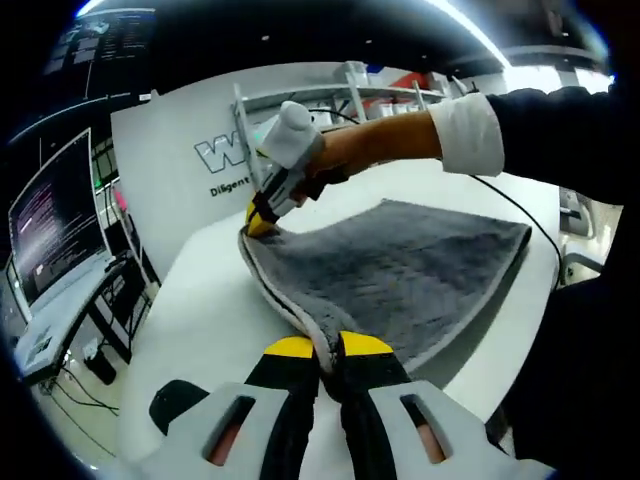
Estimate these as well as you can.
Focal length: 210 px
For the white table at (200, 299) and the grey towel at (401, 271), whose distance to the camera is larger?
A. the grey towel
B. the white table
B

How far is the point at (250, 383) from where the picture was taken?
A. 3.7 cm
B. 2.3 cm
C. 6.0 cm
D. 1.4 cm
C

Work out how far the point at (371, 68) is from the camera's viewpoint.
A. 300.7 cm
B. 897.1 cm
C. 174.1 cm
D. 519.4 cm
A

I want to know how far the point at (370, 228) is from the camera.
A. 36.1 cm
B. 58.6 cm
A

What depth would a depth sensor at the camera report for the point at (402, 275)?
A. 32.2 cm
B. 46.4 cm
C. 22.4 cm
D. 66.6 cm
C

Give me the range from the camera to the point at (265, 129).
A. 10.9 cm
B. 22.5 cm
B

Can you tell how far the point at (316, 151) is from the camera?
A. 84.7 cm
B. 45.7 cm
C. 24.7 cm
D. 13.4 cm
C

